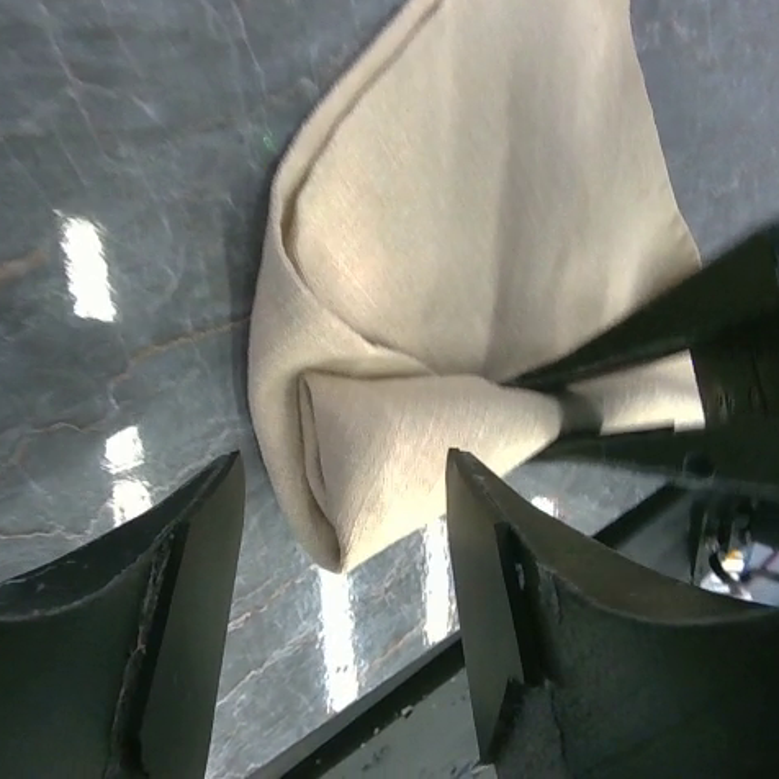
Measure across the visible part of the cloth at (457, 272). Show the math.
Real size ≈ 14.1 cm
Opposite edges: (391, 26), (510, 468)
Apparent size = √((510 − 391)² + (468 − 26)²) = 458 px
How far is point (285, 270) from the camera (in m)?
0.172
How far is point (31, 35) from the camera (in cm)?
13.0
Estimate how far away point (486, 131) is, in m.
0.223
